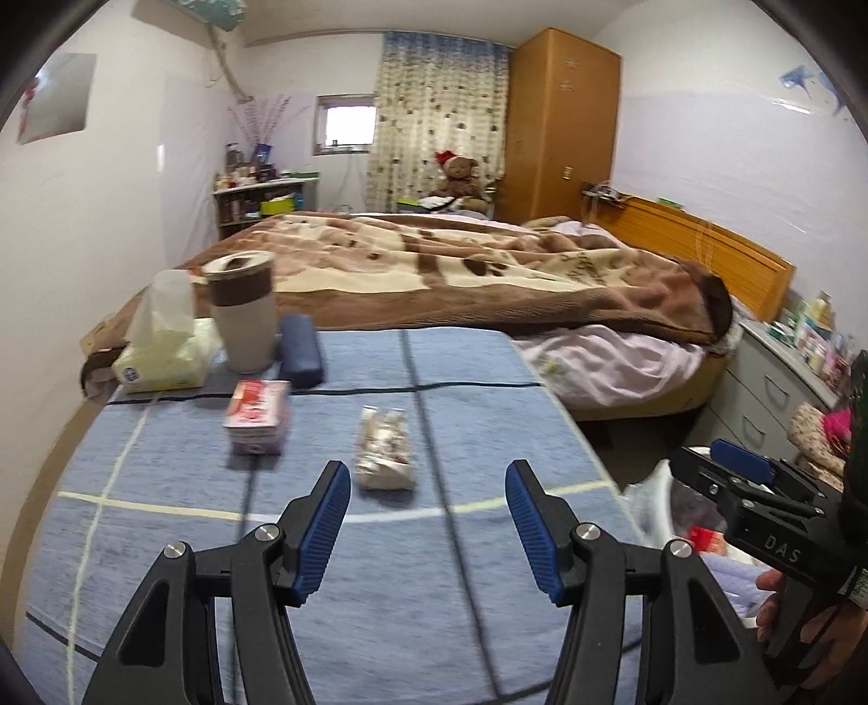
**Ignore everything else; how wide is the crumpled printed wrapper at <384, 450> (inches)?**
1.7 inches

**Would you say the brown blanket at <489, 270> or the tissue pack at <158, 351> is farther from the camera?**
The brown blanket

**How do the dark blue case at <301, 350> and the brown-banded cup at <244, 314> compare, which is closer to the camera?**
The brown-banded cup

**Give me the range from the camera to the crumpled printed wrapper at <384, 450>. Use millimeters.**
262 millimeters

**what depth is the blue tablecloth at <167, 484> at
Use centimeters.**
22.1 centimeters

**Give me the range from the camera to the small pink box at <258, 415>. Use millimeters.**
264 millimeters

